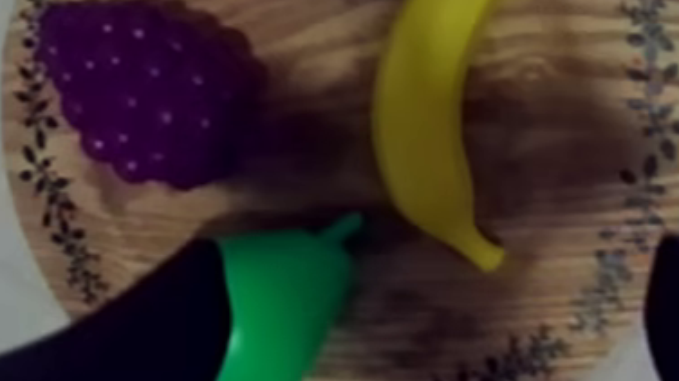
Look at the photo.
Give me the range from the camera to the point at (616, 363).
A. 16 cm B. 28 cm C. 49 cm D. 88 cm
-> B
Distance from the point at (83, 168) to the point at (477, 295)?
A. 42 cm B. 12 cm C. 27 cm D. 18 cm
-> D
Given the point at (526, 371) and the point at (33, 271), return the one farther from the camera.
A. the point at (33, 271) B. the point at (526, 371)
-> A
